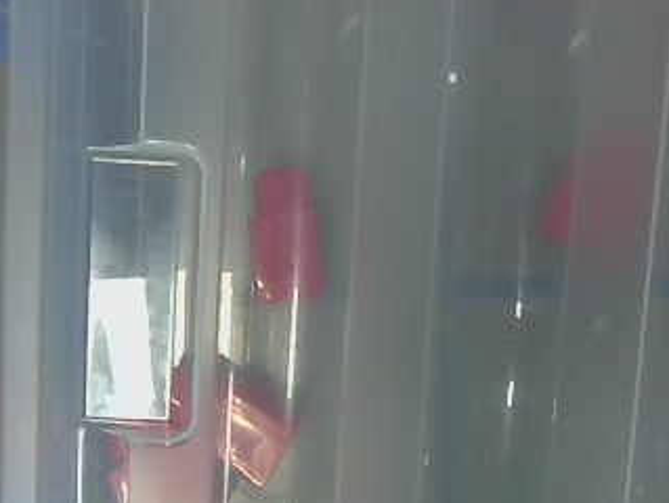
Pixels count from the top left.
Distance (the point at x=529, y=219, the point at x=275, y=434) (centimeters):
15.1
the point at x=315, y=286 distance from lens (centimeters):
43.9
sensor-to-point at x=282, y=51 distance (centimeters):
43.5
